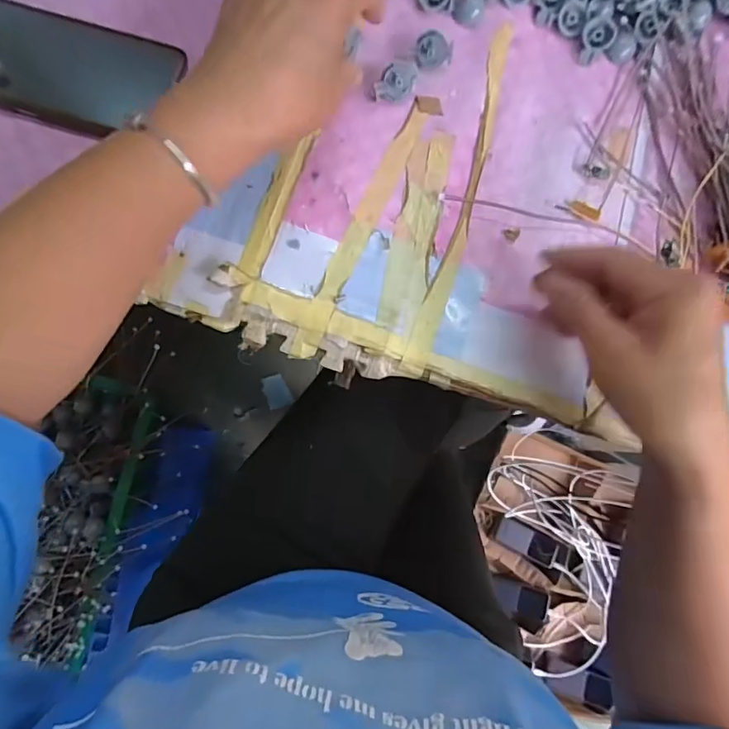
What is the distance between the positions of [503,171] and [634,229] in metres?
0.11

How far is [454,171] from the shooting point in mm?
360

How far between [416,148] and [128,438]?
0.49 metres

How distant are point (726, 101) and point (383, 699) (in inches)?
18.99

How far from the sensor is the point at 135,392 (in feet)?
1.98

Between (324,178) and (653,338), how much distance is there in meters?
0.24

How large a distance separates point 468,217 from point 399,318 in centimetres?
9.7

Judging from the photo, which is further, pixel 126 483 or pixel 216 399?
pixel 216 399

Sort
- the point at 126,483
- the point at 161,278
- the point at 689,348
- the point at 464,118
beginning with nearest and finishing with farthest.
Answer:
1. the point at 689,348
2. the point at 161,278
3. the point at 464,118
4. the point at 126,483

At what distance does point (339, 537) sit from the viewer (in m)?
0.44

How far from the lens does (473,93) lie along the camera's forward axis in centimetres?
36.7

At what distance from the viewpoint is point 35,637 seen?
0.56 meters

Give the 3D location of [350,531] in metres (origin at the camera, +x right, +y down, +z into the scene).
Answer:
(-0.013, 0.154, 0.444)

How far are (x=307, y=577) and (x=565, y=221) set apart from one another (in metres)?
0.34

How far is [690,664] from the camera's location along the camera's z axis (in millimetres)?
288

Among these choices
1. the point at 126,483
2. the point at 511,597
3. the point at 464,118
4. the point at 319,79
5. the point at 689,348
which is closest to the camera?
the point at 689,348

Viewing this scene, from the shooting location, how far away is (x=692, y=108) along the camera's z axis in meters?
0.38

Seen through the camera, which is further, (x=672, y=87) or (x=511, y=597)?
(x=511, y=597)

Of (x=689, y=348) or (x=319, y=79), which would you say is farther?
(x=319, y=79)

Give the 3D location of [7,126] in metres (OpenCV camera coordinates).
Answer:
(-0.248, -0.165, 0.333)

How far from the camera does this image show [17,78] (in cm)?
33.1

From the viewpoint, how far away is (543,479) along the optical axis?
0.98 meters

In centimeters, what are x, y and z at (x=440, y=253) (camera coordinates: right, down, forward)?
(5.6, -8.2, 35.4)
